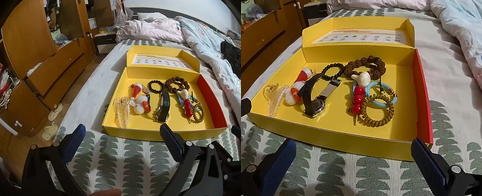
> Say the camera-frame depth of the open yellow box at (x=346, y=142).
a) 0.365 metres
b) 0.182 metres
b
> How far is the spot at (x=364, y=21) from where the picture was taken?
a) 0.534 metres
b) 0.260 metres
a
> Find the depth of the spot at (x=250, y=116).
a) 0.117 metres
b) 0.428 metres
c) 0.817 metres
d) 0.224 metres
d
